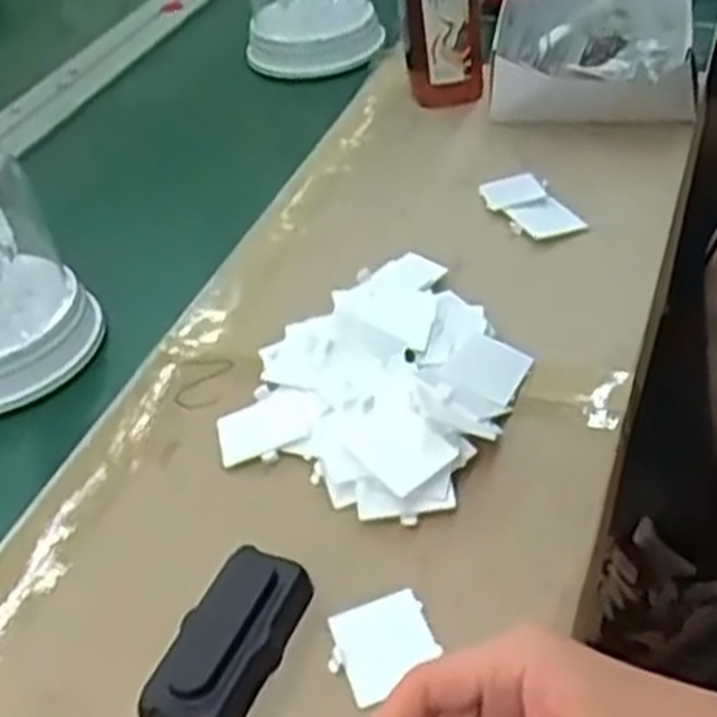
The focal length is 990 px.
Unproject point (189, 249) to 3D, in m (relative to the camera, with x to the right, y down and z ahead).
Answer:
(-0.208, -0.135, 1.234)

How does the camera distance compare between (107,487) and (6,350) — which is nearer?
(107,487)

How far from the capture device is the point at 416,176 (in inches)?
34.49

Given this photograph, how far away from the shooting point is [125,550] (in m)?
0.592

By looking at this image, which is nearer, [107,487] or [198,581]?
[198,581]

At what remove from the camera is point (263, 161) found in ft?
3.878

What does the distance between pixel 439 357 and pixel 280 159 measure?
58.1 cm

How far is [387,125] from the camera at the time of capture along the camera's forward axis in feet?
3.164

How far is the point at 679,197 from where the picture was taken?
924 mm

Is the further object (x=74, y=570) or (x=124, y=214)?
(x=124, y=214)

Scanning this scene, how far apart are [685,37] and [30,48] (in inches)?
47.64

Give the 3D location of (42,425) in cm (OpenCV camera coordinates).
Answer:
(-26.4, 5.6, 84.6)

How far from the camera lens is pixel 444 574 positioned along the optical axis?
544mm

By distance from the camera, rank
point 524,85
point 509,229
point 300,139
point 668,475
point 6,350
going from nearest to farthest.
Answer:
1. point 6,350
2. point 509,229
3. point 524,85
4. point 300,139
5. point 668,475

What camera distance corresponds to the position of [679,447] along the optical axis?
1333 mm

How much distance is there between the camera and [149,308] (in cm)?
124.4

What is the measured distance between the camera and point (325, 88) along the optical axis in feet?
3.684

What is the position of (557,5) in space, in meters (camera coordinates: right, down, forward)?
(0.201, -0.358, 0.986)

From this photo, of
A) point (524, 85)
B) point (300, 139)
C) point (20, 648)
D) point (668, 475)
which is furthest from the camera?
point (668, 475)

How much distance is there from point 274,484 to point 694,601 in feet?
2.184

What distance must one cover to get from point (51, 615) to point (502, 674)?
0.293m

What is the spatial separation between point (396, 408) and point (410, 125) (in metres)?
0.453

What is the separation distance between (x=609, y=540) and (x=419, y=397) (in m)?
0.619
